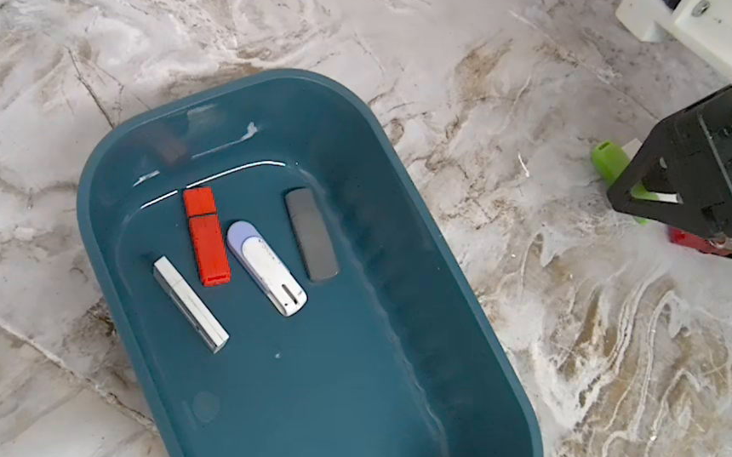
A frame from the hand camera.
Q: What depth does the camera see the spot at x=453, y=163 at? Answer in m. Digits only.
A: 0.405
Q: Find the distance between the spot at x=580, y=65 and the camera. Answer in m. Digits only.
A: 0.476
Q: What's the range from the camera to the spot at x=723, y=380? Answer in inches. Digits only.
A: 16.6
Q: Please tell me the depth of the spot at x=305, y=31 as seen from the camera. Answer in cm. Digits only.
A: 40.1
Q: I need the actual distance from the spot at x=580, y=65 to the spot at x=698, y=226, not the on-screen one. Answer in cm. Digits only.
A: 15.8
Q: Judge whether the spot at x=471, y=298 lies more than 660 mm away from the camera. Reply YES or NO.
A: NO
